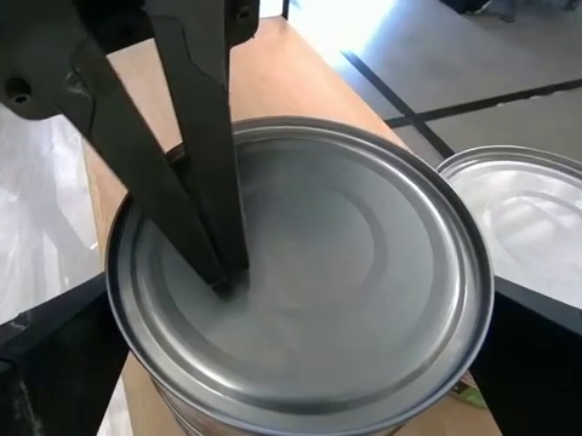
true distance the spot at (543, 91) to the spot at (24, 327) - 250 centimetres
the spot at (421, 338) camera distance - 8 centimetres
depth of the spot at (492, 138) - 180 centimetres
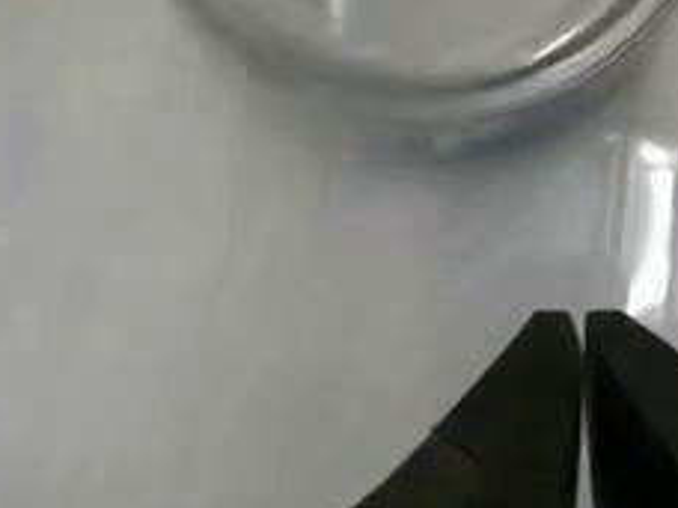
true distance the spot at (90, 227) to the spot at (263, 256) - 3 centimetres
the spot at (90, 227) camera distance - 18 centimetres
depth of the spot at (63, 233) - 18 centimetres
